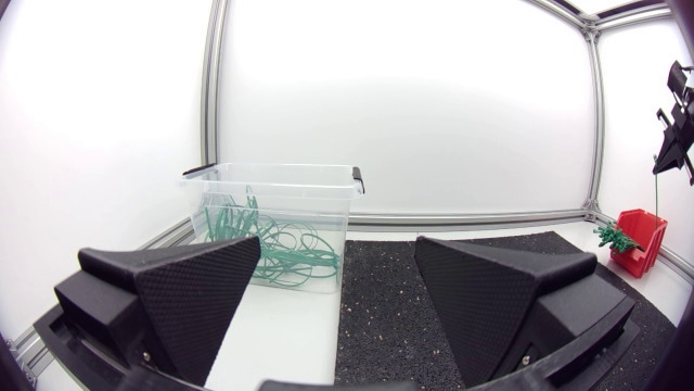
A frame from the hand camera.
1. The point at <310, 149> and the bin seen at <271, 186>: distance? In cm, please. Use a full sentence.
The 3D distance between the point at <310, 149> and the bin seen at <271, 186> comes to 33.1 centimeters.
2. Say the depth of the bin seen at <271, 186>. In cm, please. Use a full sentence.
Along the camera's viewing axis, the bin seen at <271, 186> is 30.1 centimeters out.
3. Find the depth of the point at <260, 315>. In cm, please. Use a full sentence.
In camera coordinates, the point at <260, 315> has a depth of 29.0 centimeters.
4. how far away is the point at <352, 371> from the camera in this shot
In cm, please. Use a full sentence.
From where the picture was taken, the point at <352, 371> is about 19.3 centimeters away.
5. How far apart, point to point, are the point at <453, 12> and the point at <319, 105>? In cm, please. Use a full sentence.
The actual distance between the point at <453, 12> and the point at <319, 105> is close to 47.5 centimeters.
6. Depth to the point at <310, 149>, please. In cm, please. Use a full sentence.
The point at <310, 149> is at a depth of 62.1 centimeters.
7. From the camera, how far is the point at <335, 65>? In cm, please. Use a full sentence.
The point at <335, 65> sits 57.7 centimeters from the camera.
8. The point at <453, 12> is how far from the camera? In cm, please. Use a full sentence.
In camera coordinates, the point at <453, 12> has a depth of 52.1 centimeters.
